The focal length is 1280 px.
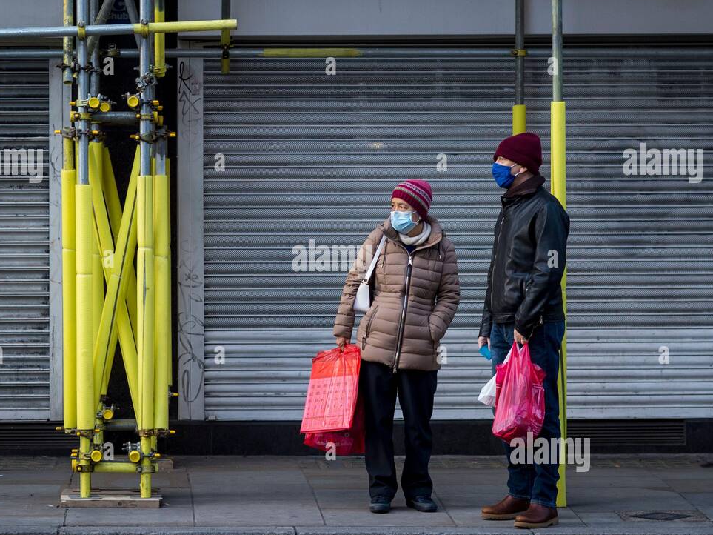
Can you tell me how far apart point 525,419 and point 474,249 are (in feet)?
11.1

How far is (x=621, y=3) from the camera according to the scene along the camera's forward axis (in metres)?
10.3

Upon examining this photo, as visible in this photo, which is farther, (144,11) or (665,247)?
(665,247)

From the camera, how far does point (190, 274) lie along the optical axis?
1028 cm

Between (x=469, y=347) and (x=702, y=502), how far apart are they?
266 centimetres

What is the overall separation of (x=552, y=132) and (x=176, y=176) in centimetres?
342

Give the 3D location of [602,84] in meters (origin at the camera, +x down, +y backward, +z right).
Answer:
(-1.48, -10.52, 2.00)

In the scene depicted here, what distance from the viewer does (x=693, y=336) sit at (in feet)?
34.8

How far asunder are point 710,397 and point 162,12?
5.49m

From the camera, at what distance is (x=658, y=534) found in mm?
7356

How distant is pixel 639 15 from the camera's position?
1026 cm

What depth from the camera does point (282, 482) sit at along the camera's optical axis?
29.7 feet

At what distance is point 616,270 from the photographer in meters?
10.6

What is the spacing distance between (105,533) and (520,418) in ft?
7.97

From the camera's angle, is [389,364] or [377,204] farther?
[377,204]

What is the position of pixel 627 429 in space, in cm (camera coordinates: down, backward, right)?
(132, -1053, 222)

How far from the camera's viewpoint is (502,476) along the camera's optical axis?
9461mm

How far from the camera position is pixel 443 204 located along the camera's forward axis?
10.5 m

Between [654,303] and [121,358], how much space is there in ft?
14.3

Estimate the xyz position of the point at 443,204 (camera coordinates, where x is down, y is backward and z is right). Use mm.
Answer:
(-511, -10529, 714)
